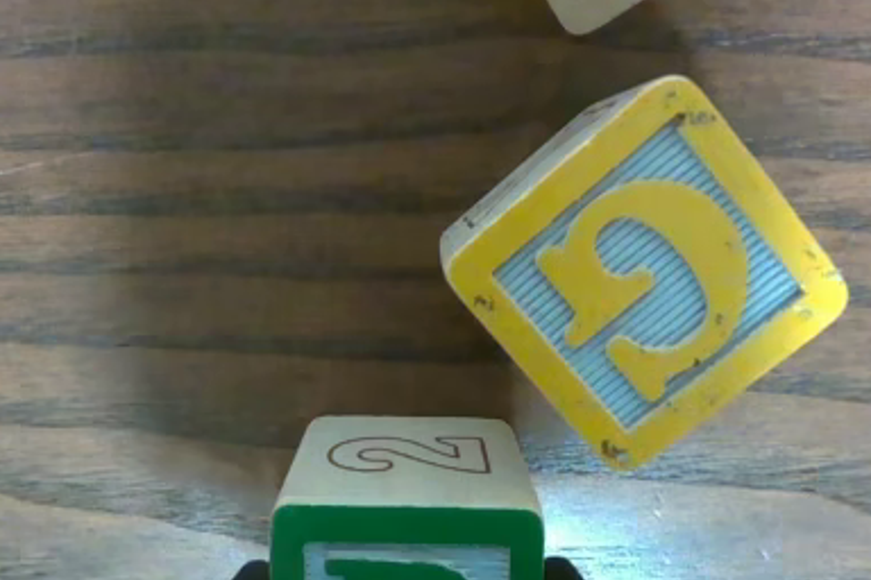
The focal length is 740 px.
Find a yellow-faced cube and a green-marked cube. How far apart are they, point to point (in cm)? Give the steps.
Yellow-faced cube: pixel (643, 273), depth ≈ 7.3 cm
Green-marked cube: pixel (407, 515), depth ≈ 7.8 cm
Offset across the image ≈ 3.4 cm
Depth offset = 7.8 - 7.3 = 0.5 cm
Distance = √(offset across the image² + depth offset²) = √(3.4² + 0.5²) = 3.4 cm
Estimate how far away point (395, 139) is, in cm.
10.1
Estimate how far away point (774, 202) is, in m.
0.071
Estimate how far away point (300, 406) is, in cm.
11.0
